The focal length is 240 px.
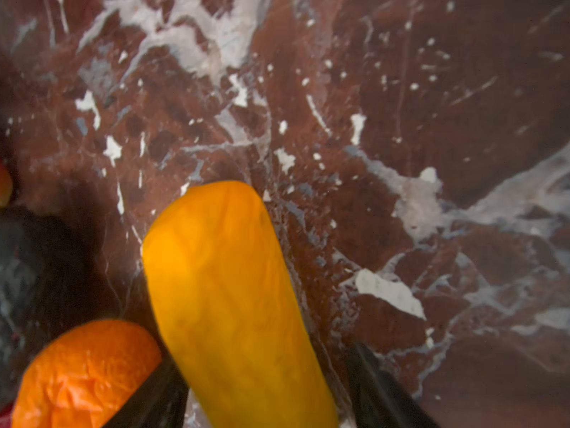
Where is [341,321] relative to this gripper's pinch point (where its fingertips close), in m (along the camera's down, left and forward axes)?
(-0.011, -0.031, 0.005)

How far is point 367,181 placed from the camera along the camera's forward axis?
9.2cm

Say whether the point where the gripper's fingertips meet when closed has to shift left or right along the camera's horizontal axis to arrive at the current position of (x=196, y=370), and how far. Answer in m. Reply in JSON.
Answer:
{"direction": "left", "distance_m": 0.018}

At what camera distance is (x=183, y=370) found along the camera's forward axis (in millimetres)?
71

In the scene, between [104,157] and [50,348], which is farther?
[104,157]

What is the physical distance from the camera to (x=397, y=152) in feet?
0.293

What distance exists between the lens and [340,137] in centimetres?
9.2

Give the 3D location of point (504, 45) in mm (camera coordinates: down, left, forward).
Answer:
(-49, -68, 82)

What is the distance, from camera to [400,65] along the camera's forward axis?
0.283ft

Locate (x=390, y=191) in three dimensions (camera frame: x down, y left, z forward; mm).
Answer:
(-8, -38, 91)

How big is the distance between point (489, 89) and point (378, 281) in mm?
70

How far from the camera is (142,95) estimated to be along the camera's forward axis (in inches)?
4.03

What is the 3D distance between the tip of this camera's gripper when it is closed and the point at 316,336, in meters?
0.023

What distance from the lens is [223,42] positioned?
9.5 centimetres

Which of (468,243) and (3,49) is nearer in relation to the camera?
(468,243)

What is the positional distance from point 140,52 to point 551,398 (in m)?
0.198

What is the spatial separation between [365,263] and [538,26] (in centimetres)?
8.6

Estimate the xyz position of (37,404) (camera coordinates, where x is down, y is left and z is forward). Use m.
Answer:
(0.062, 0.086, 0.076)

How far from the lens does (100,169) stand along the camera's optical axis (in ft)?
0.360

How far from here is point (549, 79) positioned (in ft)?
0.265

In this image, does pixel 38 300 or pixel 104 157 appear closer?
pixel 38 300

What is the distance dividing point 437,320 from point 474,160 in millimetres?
54

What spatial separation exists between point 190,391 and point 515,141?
0.126m

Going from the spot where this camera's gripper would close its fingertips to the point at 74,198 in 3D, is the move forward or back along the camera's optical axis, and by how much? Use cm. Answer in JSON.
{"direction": "forward", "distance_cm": 2.0}

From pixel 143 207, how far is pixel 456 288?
131 mm
